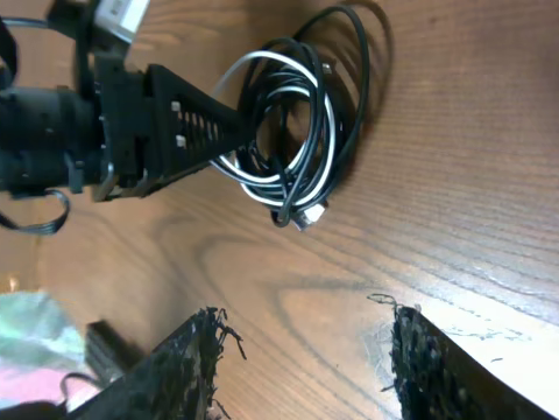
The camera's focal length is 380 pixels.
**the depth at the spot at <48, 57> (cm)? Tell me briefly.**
The estimated depth of the spot at <48, 57> from the camera is 76.0 cm.

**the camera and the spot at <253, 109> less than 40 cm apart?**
yes

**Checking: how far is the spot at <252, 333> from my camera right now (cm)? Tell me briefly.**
From the viewpoint of this photo, the spot at <252, 333> is 33.0 cm away.

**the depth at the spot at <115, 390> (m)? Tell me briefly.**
The depth of the spot at <115, 390> is 0.062 m.

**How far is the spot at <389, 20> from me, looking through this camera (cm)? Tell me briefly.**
The distance between the lens and the spot at <389, 20> is 23.1 cm.

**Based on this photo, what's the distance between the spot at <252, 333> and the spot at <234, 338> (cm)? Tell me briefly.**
The distance separating the spot at <252, 333> and the spot at <234, 338> is roughly 2.7 cm.

